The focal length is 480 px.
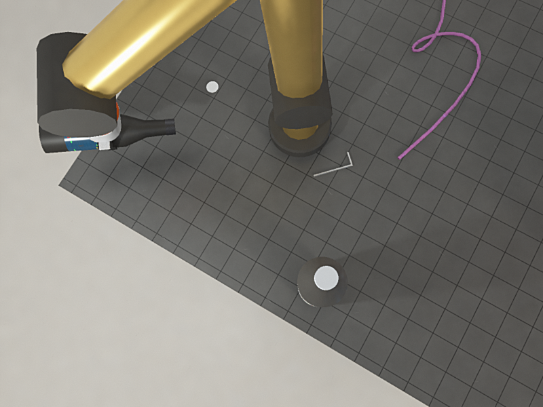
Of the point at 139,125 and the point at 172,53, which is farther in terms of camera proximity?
the point at 172,53

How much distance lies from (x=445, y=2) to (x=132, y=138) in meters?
0.704

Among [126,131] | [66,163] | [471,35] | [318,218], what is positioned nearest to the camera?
[126,131]

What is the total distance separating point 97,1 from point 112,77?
1.489 m

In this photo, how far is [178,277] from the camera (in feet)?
5.214

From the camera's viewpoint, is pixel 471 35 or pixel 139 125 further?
pixel 471 35

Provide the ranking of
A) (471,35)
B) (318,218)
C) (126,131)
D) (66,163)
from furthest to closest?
(66,163)
(471,35)
(318,218)
(126,131)

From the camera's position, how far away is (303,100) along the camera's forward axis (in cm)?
73.9

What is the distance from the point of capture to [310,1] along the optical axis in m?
0.515

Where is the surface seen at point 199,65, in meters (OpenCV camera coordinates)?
(-0.152, -0.293, 1.013)

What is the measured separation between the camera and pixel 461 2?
3.304 ft

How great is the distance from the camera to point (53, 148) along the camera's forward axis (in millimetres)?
843

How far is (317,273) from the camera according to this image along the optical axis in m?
0.611

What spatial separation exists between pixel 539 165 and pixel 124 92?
33.51 inches

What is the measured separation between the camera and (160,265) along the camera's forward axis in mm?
1601

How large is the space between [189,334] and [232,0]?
1260 mm

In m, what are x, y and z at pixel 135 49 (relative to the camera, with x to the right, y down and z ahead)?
(-0.150, -0.169, 0.525)

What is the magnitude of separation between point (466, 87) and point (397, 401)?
0.987m

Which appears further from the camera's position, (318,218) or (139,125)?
(318,218)

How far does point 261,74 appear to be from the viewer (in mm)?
1000

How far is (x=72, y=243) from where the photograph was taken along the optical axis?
1.634 meters

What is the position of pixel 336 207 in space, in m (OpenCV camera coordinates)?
(0.128, 0.007, 0.933)

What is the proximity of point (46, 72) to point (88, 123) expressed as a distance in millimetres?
76
